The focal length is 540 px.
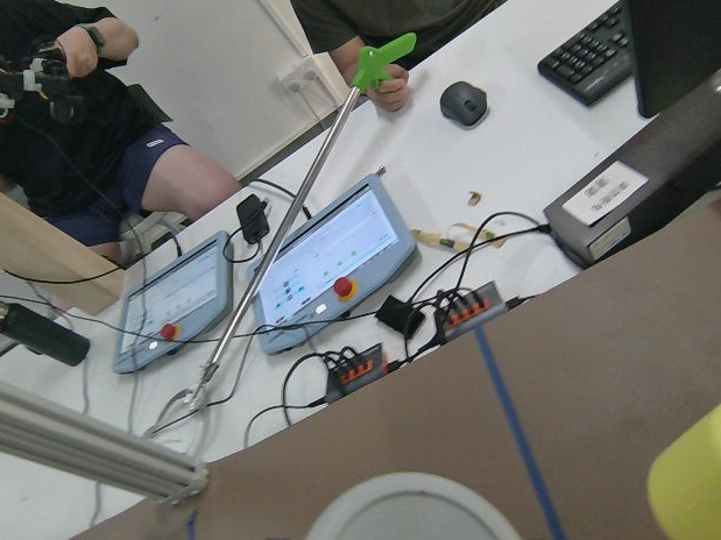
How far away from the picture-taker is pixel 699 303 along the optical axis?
0.473 meters

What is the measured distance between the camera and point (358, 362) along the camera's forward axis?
708 mm

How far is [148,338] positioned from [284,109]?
163.0 cm

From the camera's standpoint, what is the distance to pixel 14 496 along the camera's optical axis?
972 millimetres

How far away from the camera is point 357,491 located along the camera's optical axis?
0.195 meters

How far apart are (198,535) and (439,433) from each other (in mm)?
299

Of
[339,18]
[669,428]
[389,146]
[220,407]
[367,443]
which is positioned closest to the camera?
[669,428]

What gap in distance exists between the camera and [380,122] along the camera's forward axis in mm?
1056

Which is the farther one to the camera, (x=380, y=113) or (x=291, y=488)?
(x=380, y=113)

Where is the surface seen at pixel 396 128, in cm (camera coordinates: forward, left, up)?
(101.9, -6.8, 26.8)

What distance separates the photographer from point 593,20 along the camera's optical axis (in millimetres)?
910

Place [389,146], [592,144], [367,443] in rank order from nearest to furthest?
[367,443] < [592,144] < [389,146]

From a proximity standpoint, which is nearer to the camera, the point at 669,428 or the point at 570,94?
the point at 669,428

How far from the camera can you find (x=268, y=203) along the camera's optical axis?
3.573ft

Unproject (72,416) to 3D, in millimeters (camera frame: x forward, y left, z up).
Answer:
(534, 286, -146)

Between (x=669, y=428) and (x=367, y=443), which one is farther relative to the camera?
(x=367, y=443)

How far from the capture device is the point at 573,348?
50.6 cm

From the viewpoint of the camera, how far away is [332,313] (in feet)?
2.599

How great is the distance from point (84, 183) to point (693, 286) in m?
1.352

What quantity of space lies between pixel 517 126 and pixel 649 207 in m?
0.316

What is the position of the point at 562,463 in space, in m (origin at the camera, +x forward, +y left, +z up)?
(0.456, -0.170, -0.164)

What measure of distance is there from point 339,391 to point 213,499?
0.194 meters

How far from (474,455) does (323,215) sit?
0.532m
